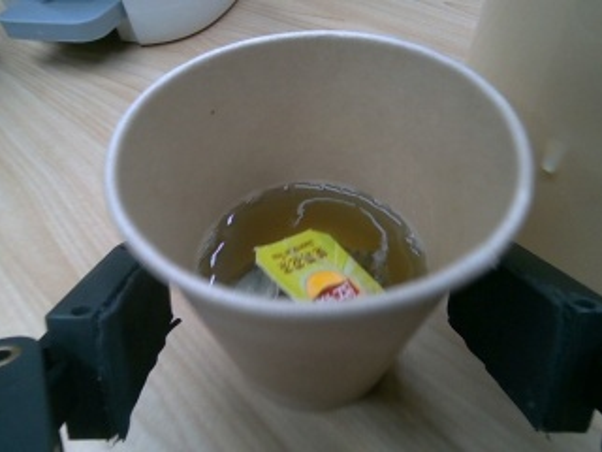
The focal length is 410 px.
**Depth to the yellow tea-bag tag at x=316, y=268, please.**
It's 3.5 inches away.

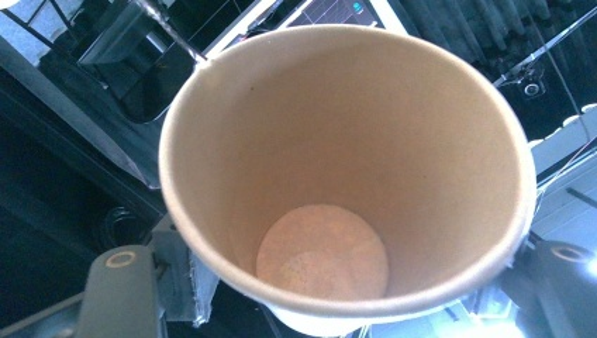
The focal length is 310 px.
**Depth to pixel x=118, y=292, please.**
It's 2.2 inches away.

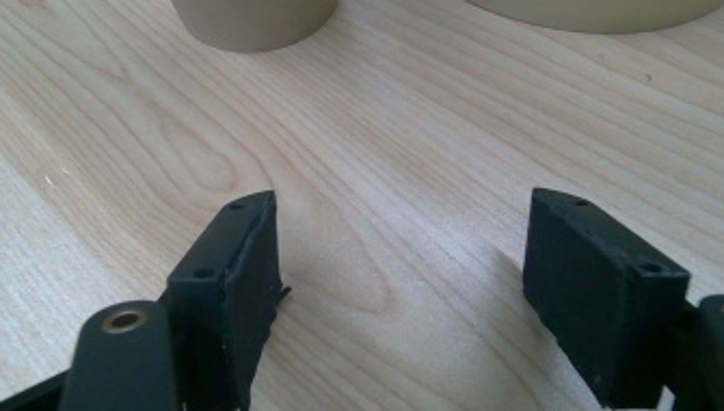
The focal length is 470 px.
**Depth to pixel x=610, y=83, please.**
It's 5.5 inches away.

